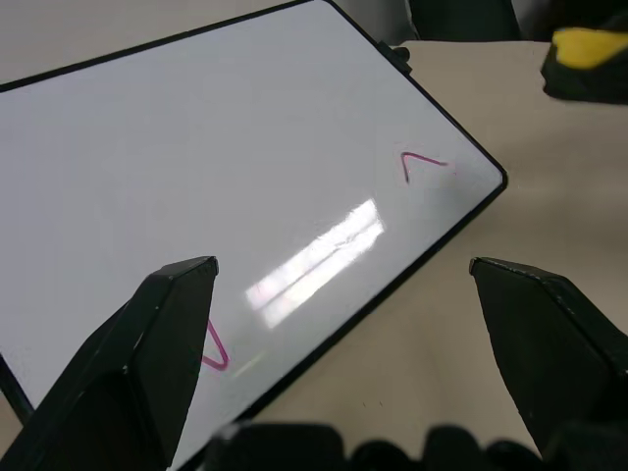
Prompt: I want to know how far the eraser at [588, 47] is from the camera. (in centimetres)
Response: 17.3 cm.

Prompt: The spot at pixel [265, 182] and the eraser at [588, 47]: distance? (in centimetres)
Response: 16.4 cm.

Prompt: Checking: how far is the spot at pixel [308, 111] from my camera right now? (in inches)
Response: 9.6 in.

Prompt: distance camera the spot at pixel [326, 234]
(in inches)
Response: 8.1 in.

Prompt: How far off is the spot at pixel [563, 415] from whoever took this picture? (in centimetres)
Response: 6.7 cm.

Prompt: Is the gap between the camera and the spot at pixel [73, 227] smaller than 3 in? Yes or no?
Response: No.

